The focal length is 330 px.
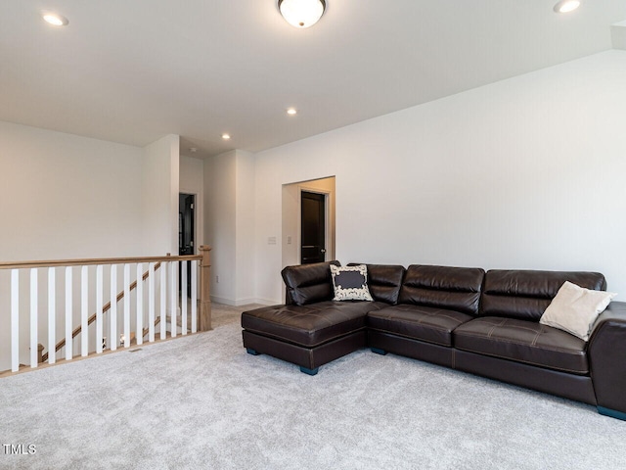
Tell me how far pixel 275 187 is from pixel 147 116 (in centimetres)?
217

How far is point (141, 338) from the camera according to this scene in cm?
357

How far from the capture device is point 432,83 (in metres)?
3.43

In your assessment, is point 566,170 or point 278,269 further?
point 278,269

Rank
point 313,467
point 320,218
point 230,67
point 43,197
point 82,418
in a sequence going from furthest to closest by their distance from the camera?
point 320,218
point 43,197
point 230,67
point 82,418
point 313,467

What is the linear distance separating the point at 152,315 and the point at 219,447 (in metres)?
2.29

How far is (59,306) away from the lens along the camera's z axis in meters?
4.94

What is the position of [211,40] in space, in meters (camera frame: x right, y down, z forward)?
(-0.80, -1.54, 2.65)

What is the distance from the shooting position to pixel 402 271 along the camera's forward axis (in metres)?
3.82

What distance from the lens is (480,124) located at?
3.52 m

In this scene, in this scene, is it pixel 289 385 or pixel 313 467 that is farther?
pixel 289 385

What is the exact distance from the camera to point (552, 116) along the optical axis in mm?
3105

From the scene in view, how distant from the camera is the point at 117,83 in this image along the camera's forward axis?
3.36 m

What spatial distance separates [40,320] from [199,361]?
3323mm

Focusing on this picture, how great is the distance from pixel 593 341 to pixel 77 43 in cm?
429

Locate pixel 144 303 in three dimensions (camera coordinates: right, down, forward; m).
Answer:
(-2.71, 1.09, 5.36)

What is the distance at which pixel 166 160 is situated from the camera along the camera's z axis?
5.11 m

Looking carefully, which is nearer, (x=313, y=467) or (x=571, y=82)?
(x=313, y=467)

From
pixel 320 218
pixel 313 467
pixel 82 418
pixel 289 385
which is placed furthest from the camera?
pixel 320 218

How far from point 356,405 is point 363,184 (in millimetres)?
2949

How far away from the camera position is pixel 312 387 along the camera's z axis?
253 centimetres

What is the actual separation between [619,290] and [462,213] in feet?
4.73

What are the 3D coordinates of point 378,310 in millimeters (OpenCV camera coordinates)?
(642, 748, 3291)
